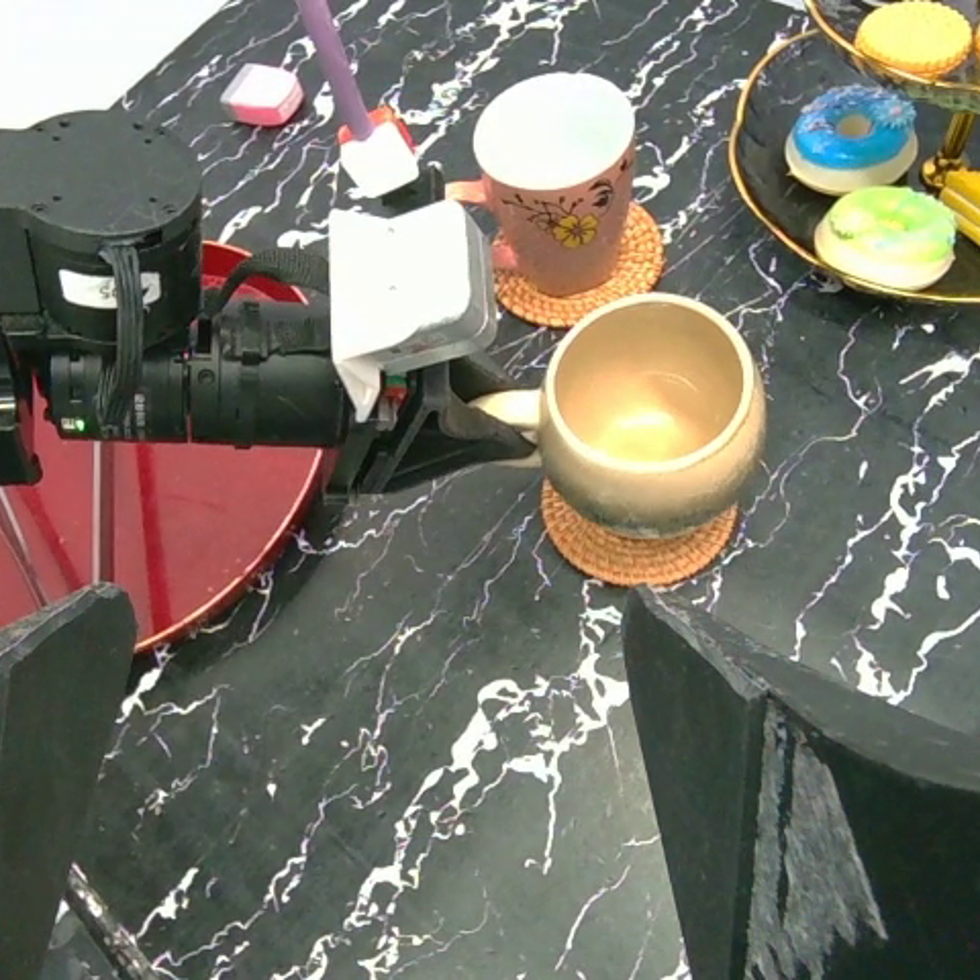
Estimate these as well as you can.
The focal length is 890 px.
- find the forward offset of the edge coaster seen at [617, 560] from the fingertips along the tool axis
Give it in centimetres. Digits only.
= 18.2
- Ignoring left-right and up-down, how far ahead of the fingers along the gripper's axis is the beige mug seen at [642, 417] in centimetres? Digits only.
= 22.1
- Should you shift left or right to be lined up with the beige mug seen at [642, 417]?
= right
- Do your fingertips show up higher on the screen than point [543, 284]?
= no
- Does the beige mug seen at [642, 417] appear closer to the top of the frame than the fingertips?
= yes
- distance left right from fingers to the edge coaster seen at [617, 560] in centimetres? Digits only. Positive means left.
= -11.2
